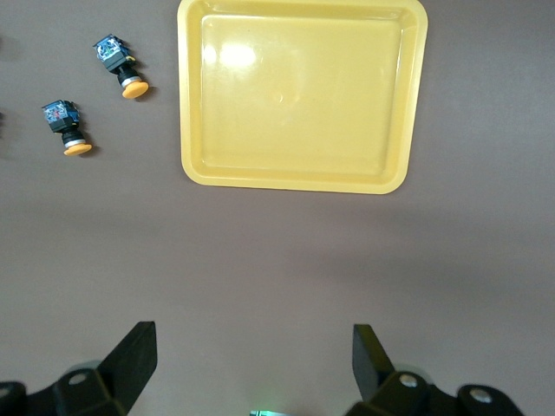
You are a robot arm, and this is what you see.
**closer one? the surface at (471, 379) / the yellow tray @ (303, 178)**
The yellow tray @ (303, 178)

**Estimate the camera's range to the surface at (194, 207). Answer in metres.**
Approx. 0.544 m

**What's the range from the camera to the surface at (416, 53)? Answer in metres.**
Approx. 0.460 m

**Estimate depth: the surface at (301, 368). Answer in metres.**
Approx. 0.611 m

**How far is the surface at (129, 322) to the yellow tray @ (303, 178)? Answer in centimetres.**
Approx. 40.6 cm

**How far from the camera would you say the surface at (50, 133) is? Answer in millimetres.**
Approx. 523 mm

